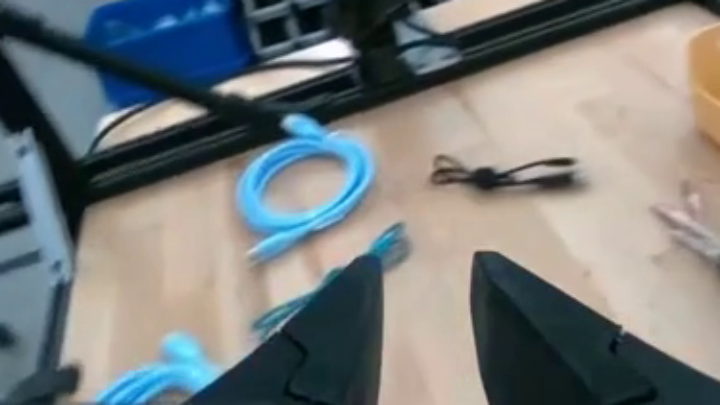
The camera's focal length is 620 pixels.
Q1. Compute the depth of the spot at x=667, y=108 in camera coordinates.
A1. 22.6 inches

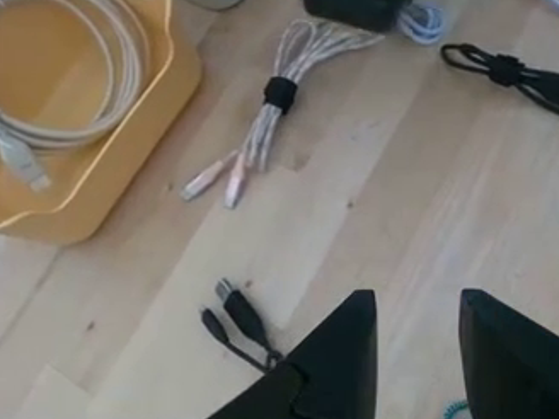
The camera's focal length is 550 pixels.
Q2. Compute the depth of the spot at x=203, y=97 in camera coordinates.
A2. 17.5 inches

